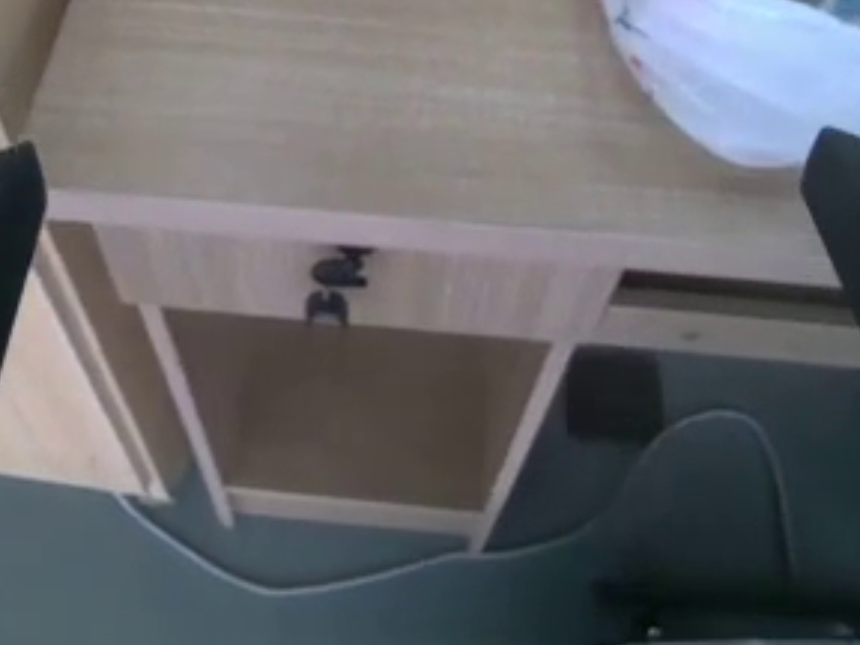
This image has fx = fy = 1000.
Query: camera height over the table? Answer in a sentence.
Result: The camera is at 409 millimetres.
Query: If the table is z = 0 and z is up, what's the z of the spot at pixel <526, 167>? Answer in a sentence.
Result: It's 0 millimetres up.
